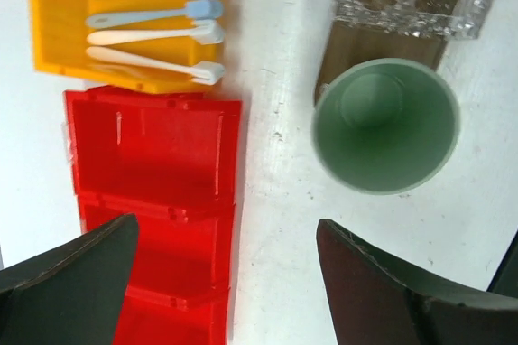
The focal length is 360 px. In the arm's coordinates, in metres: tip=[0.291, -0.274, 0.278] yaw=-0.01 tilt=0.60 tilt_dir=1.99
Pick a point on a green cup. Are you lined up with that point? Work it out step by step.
Green cup: pixel (386, 122)
Going straight down, the gripper lands at: (302, 120)
Gap right in the image ≈ 0.084 m
Gap up in the image ≈ 0.008 m
Image right, in the arm's axes = (cos(yaw), sin(yaw)) = (cos(-0.01), sin(-0.01)) = (1.000, -0.010)
Image up, in the arm's axes = (-sin(yaw), cos(yaw)) = (0.010, 1.000)
Move = gap right × image right + gap up × image up = 0.084 × (1.000, -0.010) + 0.008 × (0.010, 1.000) = (0.084, 0.007) m
Goal = tip + move = (0.291, -0.274) + (0.084, 0.007) = (0.375, -0.267) m
Length of the move = √(0.084² + 0.007²) = 0.084 m
Lined up (within 0.02 m)? 0.084 ≥ 0.02, so no
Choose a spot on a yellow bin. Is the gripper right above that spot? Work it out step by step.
Yellow bin: pixel (61, 6)
Going straight down, the gripper lands at: (302, 120)
Gap right in the image ≈ -0.251 m
Gap up in the image ≈ 0.116 m
Image right, in the arm's axes = (cos(yaw), sin(yaw)) = (cos(-0.01), sin(-0.01)) = (1.000, -0.010)
Image up, in the arm's axes = (-sin(yaw), cos(yaw)) = (0.010, 1.000)
Move = gap right × image right + gap up × image up = -0.251 × (1.000, -0.010) + 0.116 × (0.010, 1.000) = (-0.250, 0.119) m
Goal = tip + move = (0.291, -0.274) + (-0.250, 0.119) = (0.041, -0.155) m
Length of the move = √((-0.250)² + 0.119²) = 0.277 m
Lined up (within 0.02 m)? 0.277 ≥ 0.02, so no
